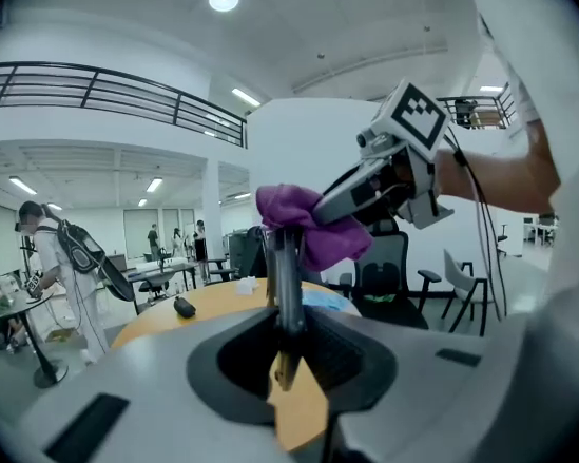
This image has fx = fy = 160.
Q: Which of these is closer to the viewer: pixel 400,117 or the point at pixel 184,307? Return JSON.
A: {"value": "pixel 400,117"}
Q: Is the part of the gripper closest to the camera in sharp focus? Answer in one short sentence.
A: No, the closest part of the gripper looks blurry.
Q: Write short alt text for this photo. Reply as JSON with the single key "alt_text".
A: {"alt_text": "Wide-angle view from a gripper above a round table in a bright, white-walled workspace, with a purple cloth held up in front."}
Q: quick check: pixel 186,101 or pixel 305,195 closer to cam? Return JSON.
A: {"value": "pixel 305,195"}
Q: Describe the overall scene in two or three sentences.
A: The photo shows a spacious indoor workspace with white walls, a high ceiling and an upper level with a dark railing. Office chairs and tables are spread around, and several people are standing in the background at the left. In the foreground, gripper equipment is seen with a purple cloth over a table with a wood-coloured top.
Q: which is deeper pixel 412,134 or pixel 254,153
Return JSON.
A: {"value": "pixel 254,153"}
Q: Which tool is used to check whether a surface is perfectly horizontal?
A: A spirit level
